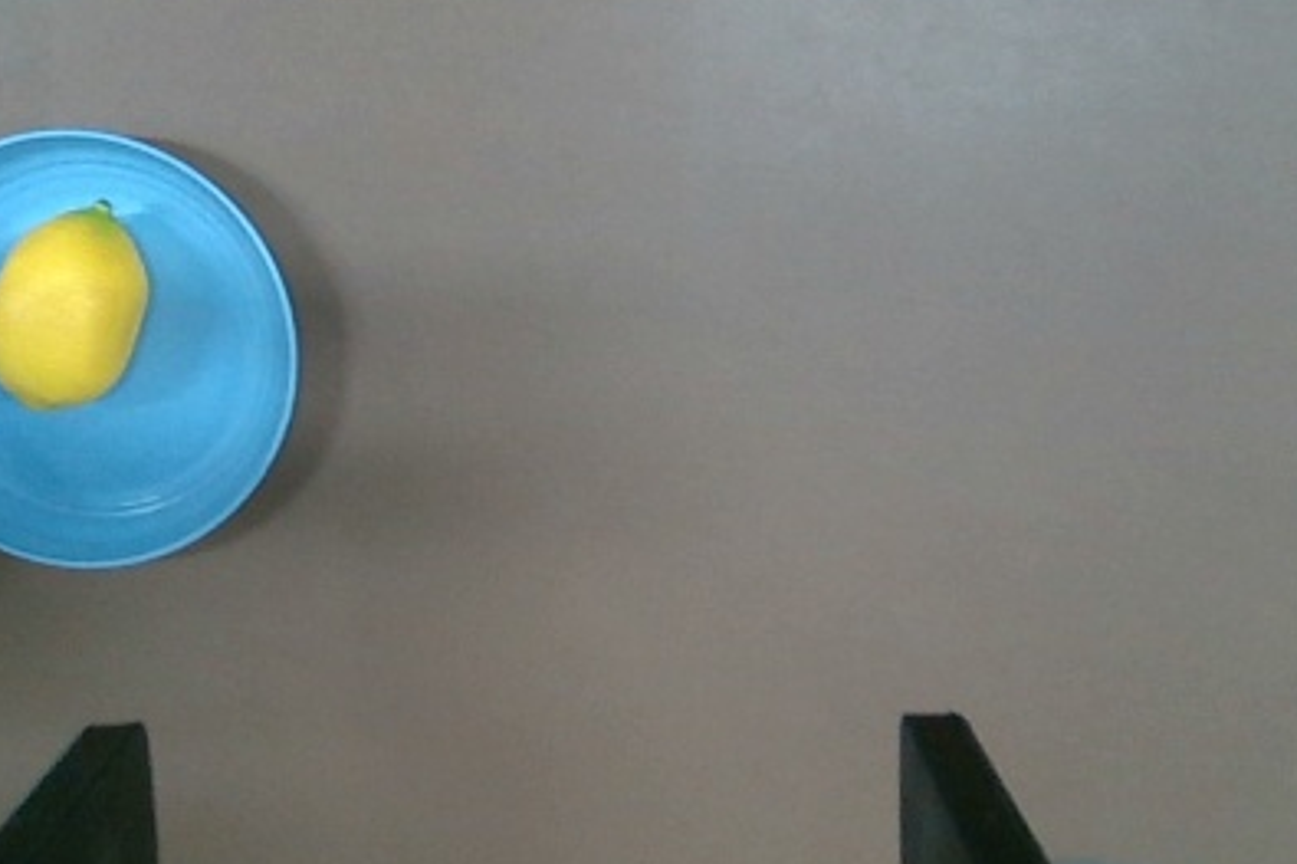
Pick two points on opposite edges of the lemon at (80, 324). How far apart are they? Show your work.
True span ≈ 6.7 cm
Edge pixels: (9, 252), (125, 369)
Span in pixels = sqrt((125 - 9)^2 + (369 - 252)^2) = 165 px
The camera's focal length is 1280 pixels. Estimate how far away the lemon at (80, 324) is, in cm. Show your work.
Distance from the camera = focal length * true span / span in pixels = 1280 * 6.7 / 165 = 52.0 cm
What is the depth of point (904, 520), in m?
0.587
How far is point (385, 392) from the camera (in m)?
0.585
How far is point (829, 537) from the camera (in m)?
0.589
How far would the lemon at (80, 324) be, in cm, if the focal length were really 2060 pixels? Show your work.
Distance from the camera = focal length * true span / span in pixels = 2060 * 6.7 / 165 = 83.6 cm
